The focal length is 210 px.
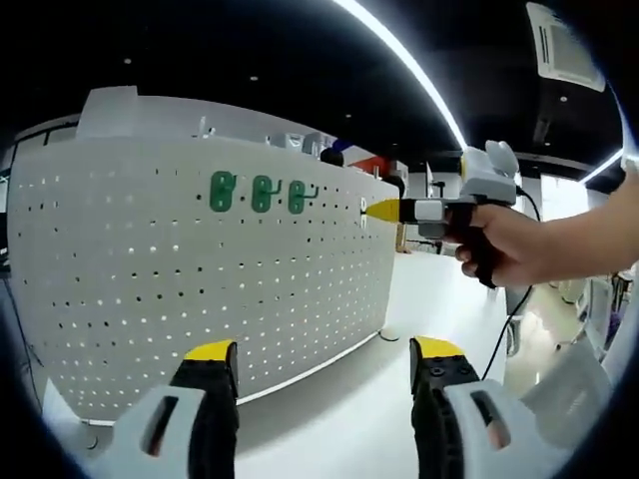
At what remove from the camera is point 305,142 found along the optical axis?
265.2cm

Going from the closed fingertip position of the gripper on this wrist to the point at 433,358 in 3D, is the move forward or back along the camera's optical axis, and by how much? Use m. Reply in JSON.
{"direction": "back", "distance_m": 0.043}

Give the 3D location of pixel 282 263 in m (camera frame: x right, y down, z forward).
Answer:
(-0.053, 0.027, 0.276)

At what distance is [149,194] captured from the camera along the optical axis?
151 millimetres

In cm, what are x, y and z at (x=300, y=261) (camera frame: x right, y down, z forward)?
(-3.1, 2.6, 29.7)

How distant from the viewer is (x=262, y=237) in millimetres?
250

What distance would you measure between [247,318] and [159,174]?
202 millimetres

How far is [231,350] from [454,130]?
12.241ft

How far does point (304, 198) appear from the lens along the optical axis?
0.282 m

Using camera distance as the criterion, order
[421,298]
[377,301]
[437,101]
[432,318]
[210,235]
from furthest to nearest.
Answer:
[437,101]
[421,298]
[432,318]
[377,301]
[210,235]

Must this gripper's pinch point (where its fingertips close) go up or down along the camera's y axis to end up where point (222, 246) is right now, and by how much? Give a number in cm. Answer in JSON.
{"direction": "up", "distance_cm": 4.7}

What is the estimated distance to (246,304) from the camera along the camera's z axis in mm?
246

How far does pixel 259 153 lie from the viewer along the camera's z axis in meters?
0.228

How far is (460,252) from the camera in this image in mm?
210

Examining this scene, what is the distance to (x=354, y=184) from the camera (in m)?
0.355

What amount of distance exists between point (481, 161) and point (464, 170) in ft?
0.080

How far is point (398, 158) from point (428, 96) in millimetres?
2327

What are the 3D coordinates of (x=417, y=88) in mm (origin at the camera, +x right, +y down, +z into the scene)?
(1305, -2120, 2079)

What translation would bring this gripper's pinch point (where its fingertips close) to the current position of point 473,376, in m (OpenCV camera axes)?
(0.068, 0.007, -0.065)

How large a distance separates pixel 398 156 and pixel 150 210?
16.828ft

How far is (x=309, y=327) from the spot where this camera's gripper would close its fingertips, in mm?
223

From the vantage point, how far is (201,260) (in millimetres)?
201

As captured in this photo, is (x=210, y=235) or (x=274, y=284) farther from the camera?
(x=274, y=284)

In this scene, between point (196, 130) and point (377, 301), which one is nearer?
point (377, 301)

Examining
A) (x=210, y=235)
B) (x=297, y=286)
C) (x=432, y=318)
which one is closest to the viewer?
(x=210, y=235)

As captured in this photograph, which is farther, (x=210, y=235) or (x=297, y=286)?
(x=297, y=286)

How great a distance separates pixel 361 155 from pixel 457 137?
208.8 cm
